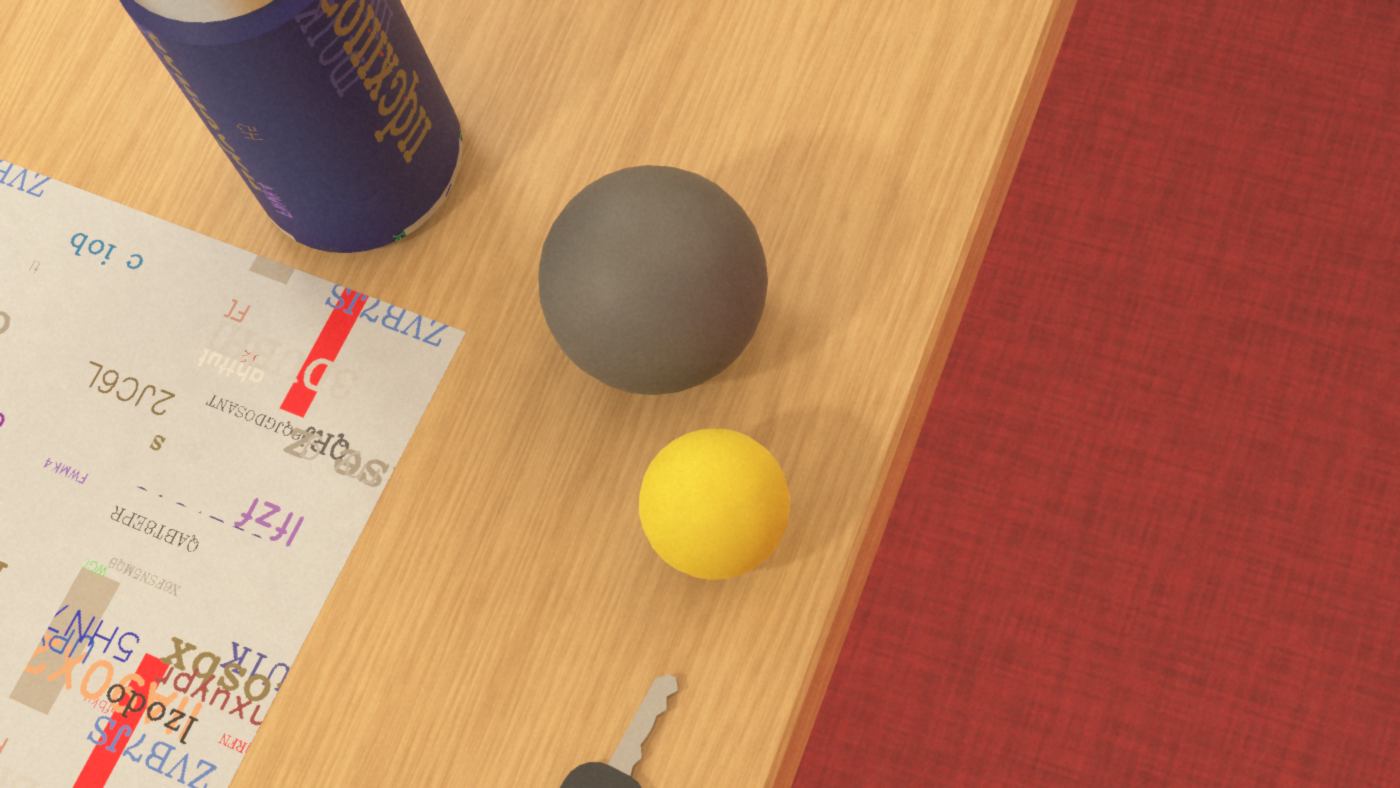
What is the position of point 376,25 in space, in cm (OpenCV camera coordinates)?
(-9.0, -10.3, 63.6)

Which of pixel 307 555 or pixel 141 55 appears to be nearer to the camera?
pixel 307 555

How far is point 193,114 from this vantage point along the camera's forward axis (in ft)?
2.46

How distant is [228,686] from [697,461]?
0.16 metres

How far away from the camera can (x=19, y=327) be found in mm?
727

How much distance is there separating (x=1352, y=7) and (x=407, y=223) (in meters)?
1.22

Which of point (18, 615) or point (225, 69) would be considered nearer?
point (225, 69)

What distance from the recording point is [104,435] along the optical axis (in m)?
0.71

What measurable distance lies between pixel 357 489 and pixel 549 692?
0.294 feet

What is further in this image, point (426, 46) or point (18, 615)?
point (426, 46)

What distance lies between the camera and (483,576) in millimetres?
670

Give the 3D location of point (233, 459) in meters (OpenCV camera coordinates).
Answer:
(-0.143, 0.020, 0.697)

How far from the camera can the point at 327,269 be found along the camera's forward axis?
0.72 metres

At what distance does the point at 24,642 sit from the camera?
68.3 centimetres

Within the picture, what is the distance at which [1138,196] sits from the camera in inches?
67.23

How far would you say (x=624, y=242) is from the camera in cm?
63.1

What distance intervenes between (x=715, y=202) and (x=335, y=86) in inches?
4.37
